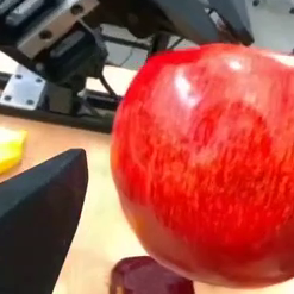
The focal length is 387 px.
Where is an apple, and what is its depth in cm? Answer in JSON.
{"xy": [239, 165], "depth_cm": 8.8}
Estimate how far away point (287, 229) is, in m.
0.09
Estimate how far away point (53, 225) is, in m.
0.09
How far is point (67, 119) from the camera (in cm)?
56.0
